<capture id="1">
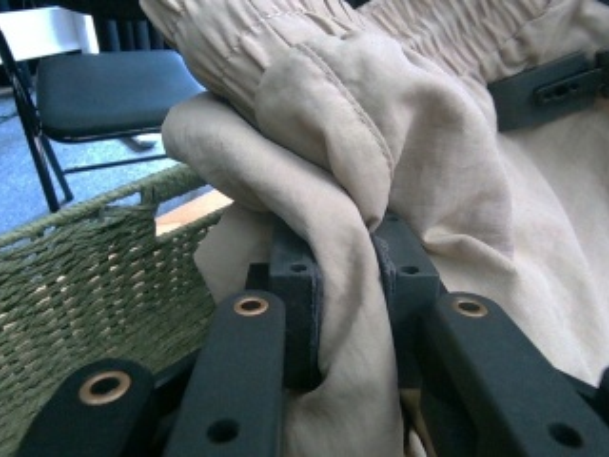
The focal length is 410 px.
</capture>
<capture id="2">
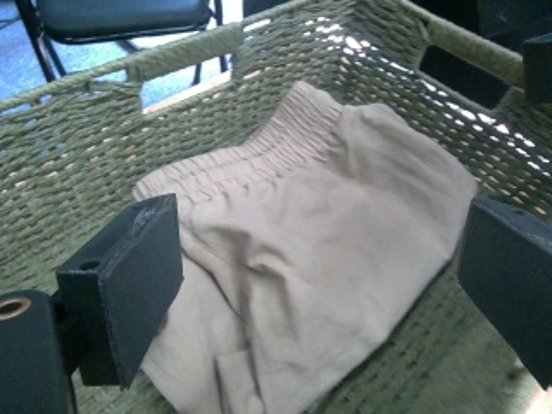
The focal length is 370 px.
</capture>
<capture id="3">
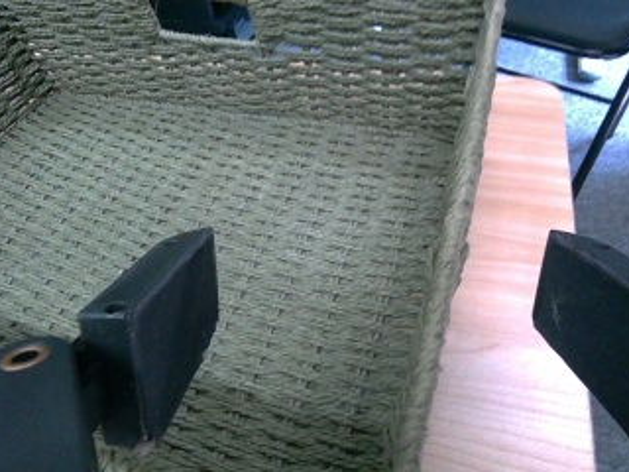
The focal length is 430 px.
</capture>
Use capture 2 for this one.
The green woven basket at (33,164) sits 22.5 centimeters from the camera.
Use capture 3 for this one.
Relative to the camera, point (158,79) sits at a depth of 35.3 centimeters.
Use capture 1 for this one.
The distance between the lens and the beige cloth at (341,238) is 8.2 centimeters.
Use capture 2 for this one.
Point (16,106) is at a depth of 19.7 centimeters.
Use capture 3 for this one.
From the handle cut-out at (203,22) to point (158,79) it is 141.0 centimeters.
